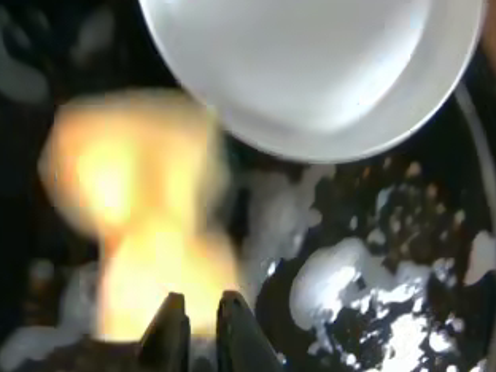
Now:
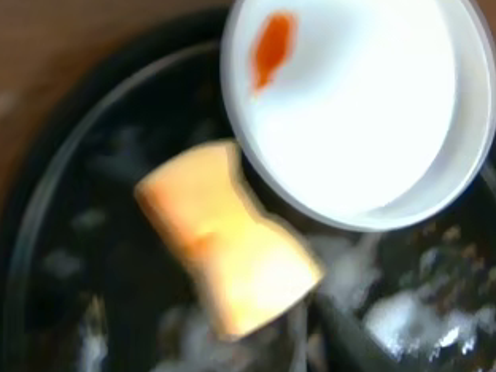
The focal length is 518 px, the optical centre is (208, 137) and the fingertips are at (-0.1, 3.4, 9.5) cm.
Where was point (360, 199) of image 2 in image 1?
[308, 115]
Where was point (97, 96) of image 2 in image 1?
out of view
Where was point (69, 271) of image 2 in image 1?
out of view
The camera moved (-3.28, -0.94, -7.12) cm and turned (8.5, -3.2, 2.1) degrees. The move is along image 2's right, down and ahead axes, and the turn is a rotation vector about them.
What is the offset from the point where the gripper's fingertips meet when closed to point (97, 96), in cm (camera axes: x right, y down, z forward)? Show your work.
Match in image 1: out of view, so can't triangulate
Estimated depth ≈ 28.6 cm
Right of the camera = (x - centre x) * depth / focal length = (97 - 208) * 28.6 / 518 = -6.1 cm
Down from the camera = (y - centre y) * depth / focal length = (96 - 137) * 28.6 / 518 = -2.3 cm
From the fingertips = (right, down, depth) - fingertips = (-6.1, -2.3, 28.6) - (-0.1, 3.4, 9.5) = (-6.0, -5.7, 19.1) cm
Between the fingers? no
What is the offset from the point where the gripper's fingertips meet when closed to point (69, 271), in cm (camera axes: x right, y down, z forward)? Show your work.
Match in image 1: out of view, so can't triangulate
Estimated depth ≈ 26.1 cm
Right of the camera = (x - centre x) * depth / focal length = (69 - 208) * 26.1 / 518 = -7.0 cm
Down from the camera = (y - centre y) * depth / focal length = (271 - 137) * 26.1 / 518 = 6.8 cm
From the fingertips = (right, down, depth) - fingertips = (-7.0, 6.8, 26.1) - (-0.1, 3.4, 9.5) = (-6.9, 3.4, 16.6) cm
Between the fingers? no
